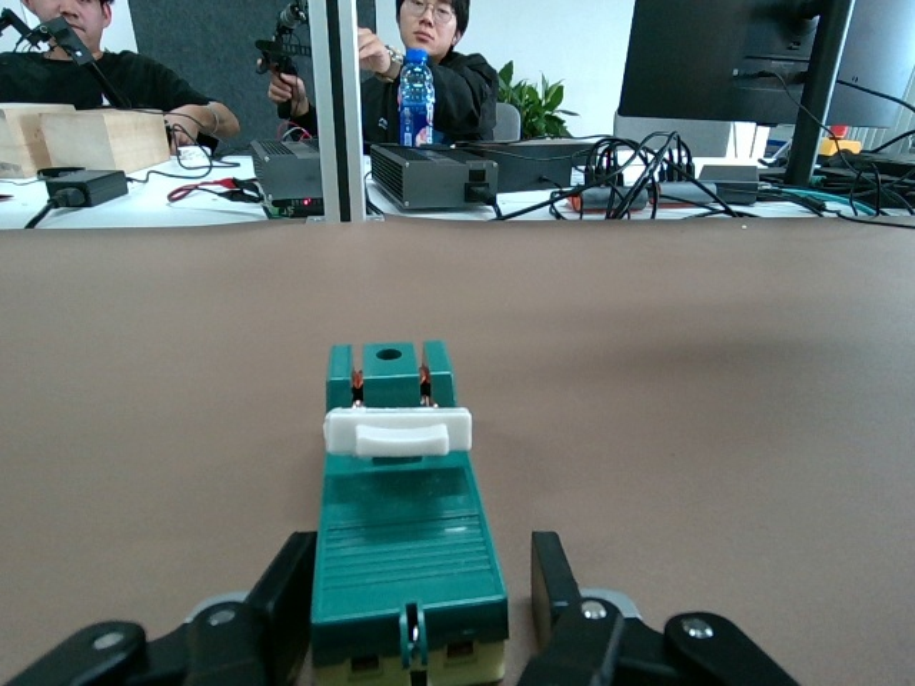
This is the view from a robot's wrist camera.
At what distance from the camera does the dark-green rectangular load switch seen at <403, 536> appear, in inches?
5.1
Up or down, and how much, to bring the fingers in line with the dark-green rectangular load switch seen at <403, 536> in the wrist camera picture, in inches? Positive means down.
-0.8
